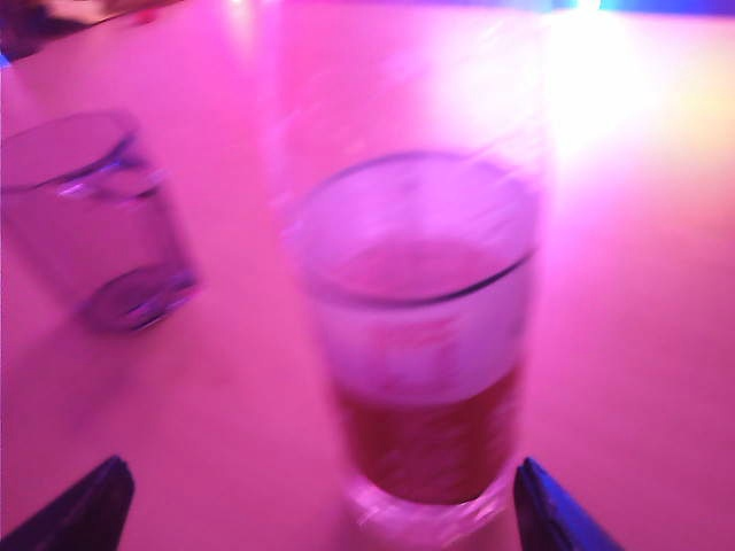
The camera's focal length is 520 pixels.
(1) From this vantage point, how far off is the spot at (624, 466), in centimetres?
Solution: 21.0 cm
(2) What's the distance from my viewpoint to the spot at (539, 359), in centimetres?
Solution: 25.4 cm
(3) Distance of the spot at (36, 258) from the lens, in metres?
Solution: 0.263 m
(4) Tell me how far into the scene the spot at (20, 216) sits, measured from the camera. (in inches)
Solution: 9.5 in
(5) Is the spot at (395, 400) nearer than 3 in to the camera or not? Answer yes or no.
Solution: no
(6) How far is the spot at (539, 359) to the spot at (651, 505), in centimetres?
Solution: 7.6 cm
